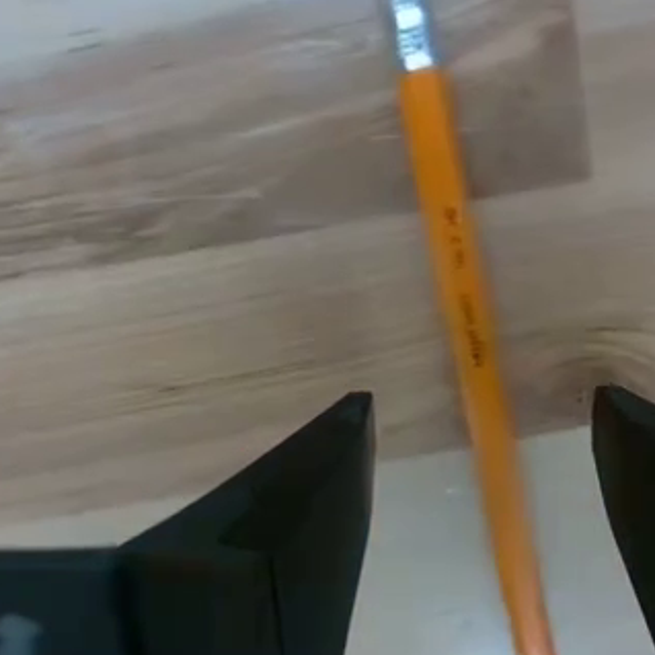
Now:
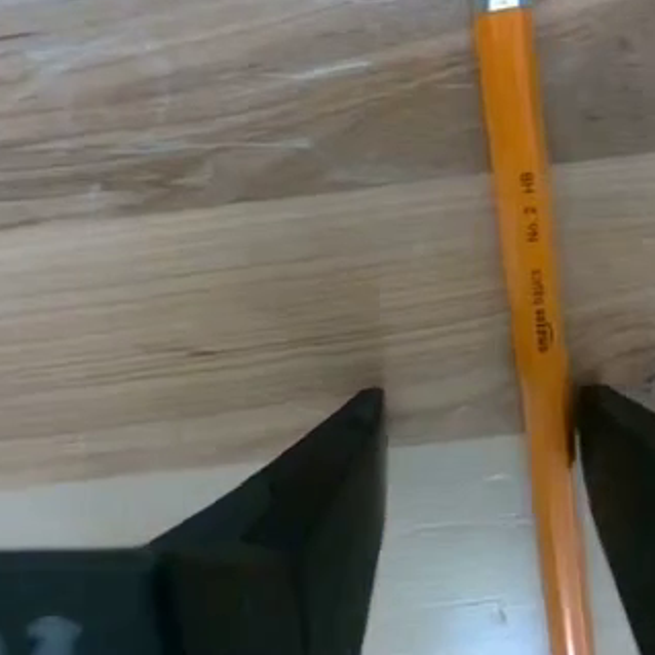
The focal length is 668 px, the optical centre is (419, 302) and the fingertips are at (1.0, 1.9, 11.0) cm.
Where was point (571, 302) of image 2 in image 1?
[502, 322]
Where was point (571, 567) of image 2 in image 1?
[527, 574]
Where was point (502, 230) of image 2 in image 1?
[433, 261]
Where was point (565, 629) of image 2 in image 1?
[526, 633]
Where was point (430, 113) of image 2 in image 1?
[365, 161]
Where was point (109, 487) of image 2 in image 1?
[93, 520]
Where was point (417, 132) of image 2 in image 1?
[354, 178]
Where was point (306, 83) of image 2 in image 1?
[253, 140]
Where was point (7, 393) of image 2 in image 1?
out of view
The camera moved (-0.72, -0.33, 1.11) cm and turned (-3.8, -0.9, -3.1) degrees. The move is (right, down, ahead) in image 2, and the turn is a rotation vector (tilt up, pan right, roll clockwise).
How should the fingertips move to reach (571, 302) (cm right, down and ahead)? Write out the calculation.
Match in image 1: (502, 322)
Lens distortion: small
Without the rotation = (502, 322) rotated by (3.8, 0.9, 3.1) degrees = (513, 282)
Parallax in x = 513 − 571 = -58 px
Pixels from centre = 513 − 419 = 94 px
Depth = (focal length × move right − pixels from centre × move ahead) ÷ parallax = (668 × (-0.72) − 94 × 1.11) ÷ (-58) = (-480.96 − 104.34) ÷ (-58) = -585.3 ÷ (-58) = 10.1 cm
Right of the camera = (x − centre x) × depth ÷ focal length = (571 − 419) × 10.1 ÷ 668 = 2.3 cm
Down from the camera = (y − centre y) × depth ÷ focal length = (302 − 302) × 10.1 ÷ 668 = 0.0 cm
From the fingertips = (right, down, depth) − fingertips = (2.3, 0.0, 10.1) − (1.0, 1.9, 11.0) = (1.3, -1.9, -0.9) cm
Between the fingers? no
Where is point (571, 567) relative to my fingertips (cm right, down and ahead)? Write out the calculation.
Match in image 1: (527, 574)
Lens distortion: small
Without the rotation = (527, 574) rotated by (3.8, 0.9, 3.1) degrees = (522, 530)
Parallax in x = 522 − 571 = -49 px
Pixels from centre = 522 − 419 = 103 px
Depth = (focal length × move right − pixels from centre × move ahead) ÷ parallax = (668 × (-0.72) − 103 × 1.11) ÷ (-49) = (-480.96 − 114.33) ÷ (-49) = -595.29 ÷ (-49) = 12.1 cm
Right of the camera = (x − centre x) × depth ÷ focal length = (571 − 419) × 12.1 ÷ 668 = 2.8 cm
Down from the camera = (y − centre y) × depth ÷ focal length = (567 − 302) × 12.1 ÷ 668 = 4.8 cm
From the fingertips = (right, down, depth) − fingertips = (2.8, 4.8, 12.1) − (1.0, 1.9, 11.0) = (1.8, 2.9, 1.1) cm
Between the fingers? no
